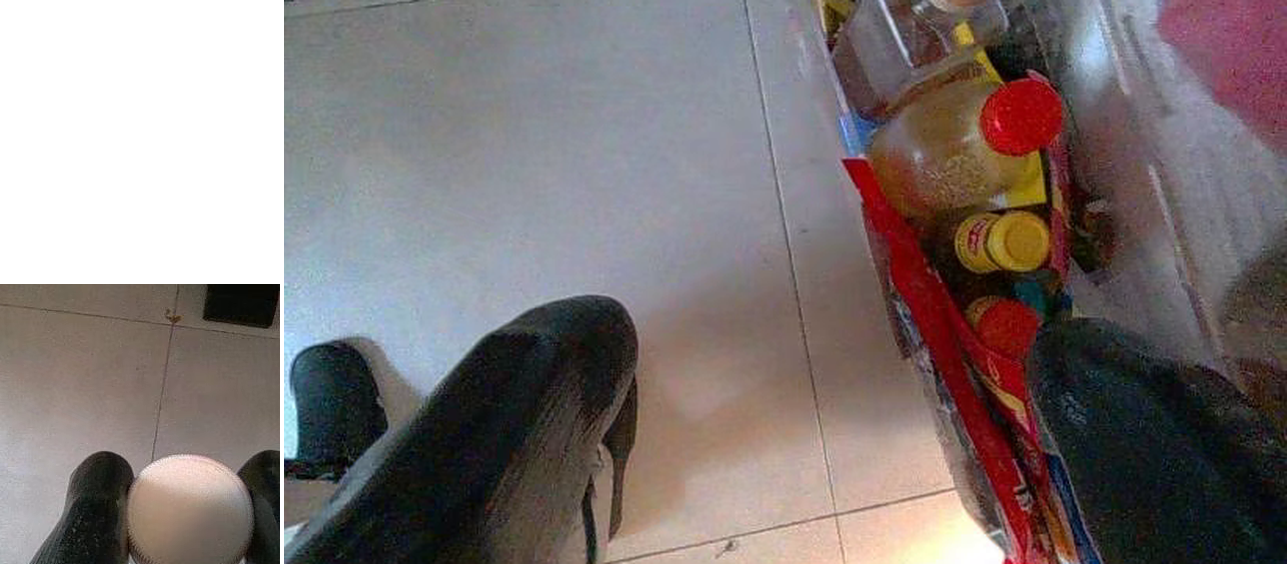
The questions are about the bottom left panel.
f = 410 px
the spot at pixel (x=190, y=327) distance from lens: 70.3 centimetres
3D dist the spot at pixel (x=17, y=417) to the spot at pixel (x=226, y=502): 67.2 centimetres
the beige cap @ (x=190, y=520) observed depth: 8.1 centimetres
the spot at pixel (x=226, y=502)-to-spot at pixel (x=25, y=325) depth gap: 64.8 centimetres
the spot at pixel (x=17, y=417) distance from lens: 71.4 centimetres
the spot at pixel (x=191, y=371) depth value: 69.4 centimetres
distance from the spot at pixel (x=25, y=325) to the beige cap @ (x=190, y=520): 70.8 centimetres
